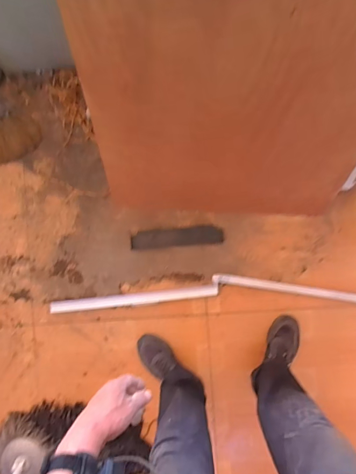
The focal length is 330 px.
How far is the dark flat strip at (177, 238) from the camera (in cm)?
111.8
